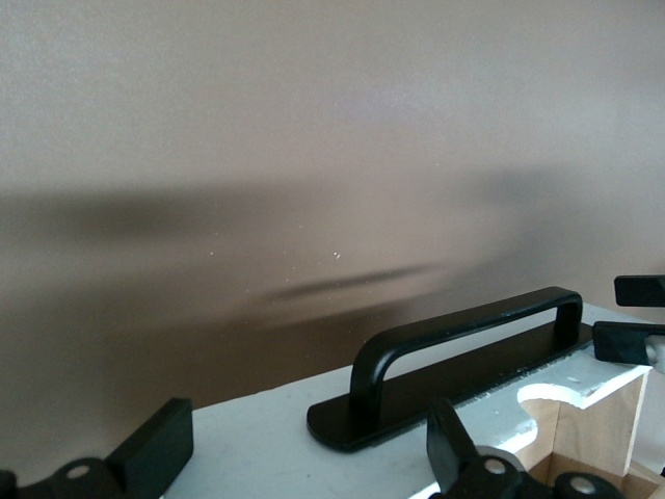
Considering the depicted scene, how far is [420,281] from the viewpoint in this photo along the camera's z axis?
38.5 centimetres

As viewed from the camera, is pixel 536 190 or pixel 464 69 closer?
pixel 464 69

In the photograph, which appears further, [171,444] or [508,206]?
[508,206]

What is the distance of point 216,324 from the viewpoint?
0.280 metres

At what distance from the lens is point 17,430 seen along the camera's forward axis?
0.744ft

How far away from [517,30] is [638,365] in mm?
310

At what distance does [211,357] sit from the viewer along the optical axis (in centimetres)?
28.3

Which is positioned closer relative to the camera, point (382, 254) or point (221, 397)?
point (221, 397)

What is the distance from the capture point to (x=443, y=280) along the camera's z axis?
0.404 m

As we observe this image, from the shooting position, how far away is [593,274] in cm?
59.9

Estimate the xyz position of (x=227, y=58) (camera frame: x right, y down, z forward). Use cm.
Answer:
(-6.5, -11.7, 24.1)

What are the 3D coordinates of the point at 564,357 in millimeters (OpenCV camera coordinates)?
(129, 58, 225)

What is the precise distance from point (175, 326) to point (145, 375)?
36mm

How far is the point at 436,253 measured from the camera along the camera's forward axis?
0.389m

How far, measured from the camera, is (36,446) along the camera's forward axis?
0.234 meters

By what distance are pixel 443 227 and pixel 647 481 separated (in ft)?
0.820

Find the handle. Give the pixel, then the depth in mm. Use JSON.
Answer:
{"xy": [467, 330], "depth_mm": 188}

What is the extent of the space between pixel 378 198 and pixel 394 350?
0.620 ft

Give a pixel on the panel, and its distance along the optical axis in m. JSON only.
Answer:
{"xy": [261, 437], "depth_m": 0.154}
